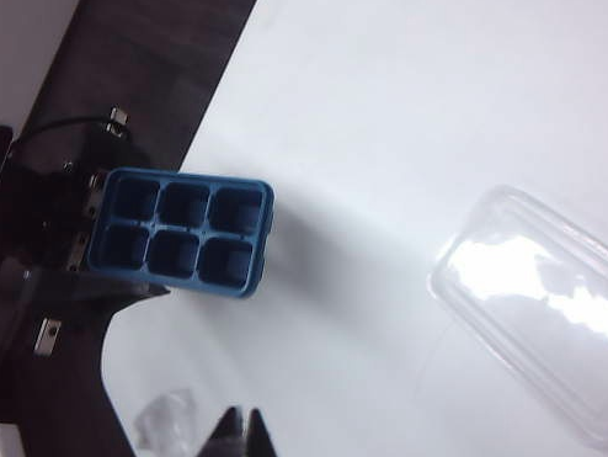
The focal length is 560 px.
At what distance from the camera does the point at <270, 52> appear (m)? 0.492 metres.
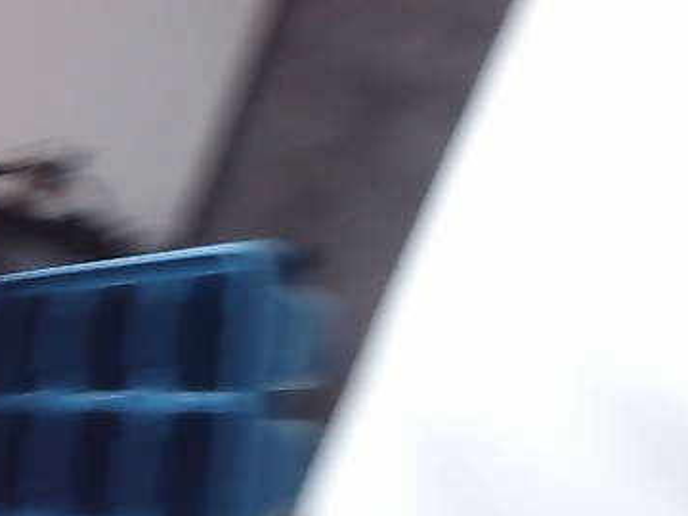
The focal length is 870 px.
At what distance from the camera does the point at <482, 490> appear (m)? 0.443 metres.
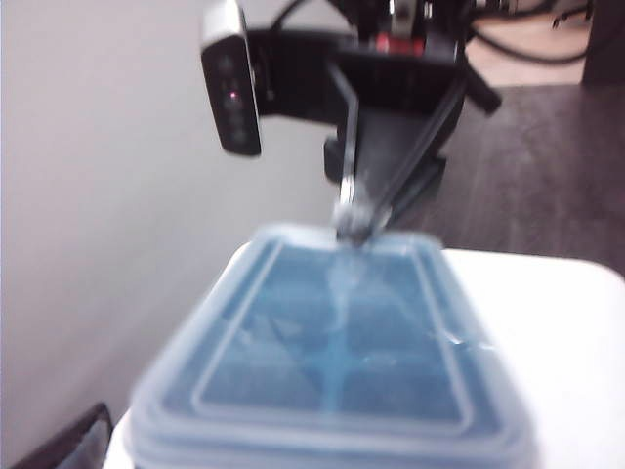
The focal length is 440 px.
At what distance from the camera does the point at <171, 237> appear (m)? 0.883 metres.
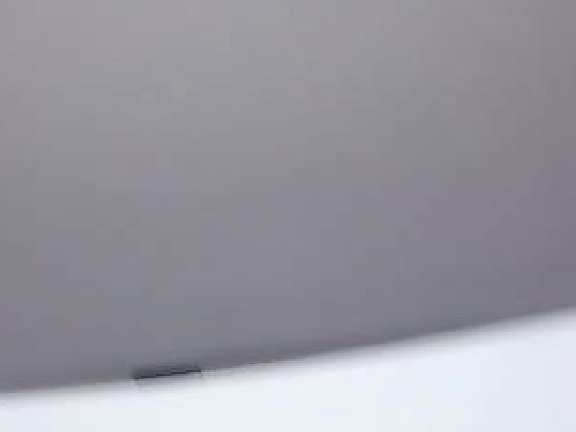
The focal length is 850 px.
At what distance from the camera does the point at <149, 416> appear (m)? 0.522 metres.
